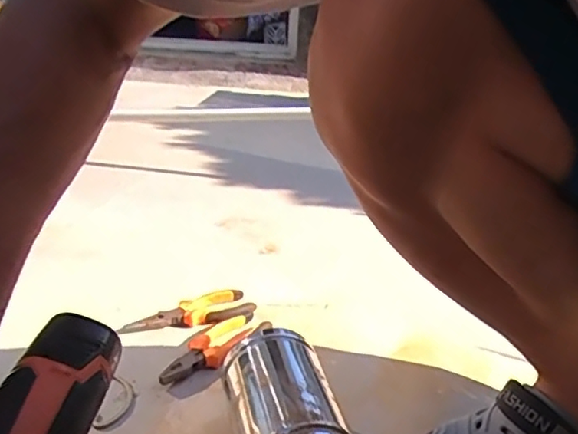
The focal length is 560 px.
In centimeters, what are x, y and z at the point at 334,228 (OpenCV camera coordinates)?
(8.2, 2.1, 101.1)

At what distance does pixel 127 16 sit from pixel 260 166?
104.3cm

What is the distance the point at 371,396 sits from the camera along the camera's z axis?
585mm

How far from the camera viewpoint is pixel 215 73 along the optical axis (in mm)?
2527

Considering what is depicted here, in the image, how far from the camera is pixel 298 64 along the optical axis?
2403 mm

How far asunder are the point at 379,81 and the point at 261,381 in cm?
30.6

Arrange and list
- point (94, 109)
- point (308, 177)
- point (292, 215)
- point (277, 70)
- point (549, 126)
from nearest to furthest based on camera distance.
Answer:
point (549, 126)
point (94, 109)
point (292, 215)
point (308, 177)
point (277, 70)

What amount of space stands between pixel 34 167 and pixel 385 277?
713mm

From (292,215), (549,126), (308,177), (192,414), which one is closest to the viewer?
(549,126)

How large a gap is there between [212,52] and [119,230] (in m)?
1.694

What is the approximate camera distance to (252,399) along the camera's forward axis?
17.66 inches

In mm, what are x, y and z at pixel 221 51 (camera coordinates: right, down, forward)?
(-305, -751, 2557)

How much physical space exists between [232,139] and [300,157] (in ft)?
0.603

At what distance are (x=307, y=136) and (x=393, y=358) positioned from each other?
884 millimetres

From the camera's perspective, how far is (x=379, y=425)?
554 mm

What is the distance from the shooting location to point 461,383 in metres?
0.605

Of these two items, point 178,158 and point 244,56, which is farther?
point 244,56

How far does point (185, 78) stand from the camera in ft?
8.014

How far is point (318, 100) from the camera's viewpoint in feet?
0.867

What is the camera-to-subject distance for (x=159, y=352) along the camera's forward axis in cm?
63.7

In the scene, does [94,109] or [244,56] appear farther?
[244,56]

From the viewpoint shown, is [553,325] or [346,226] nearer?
[553,325]

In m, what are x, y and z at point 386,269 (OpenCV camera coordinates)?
(0.165, 0.089, 0.950)
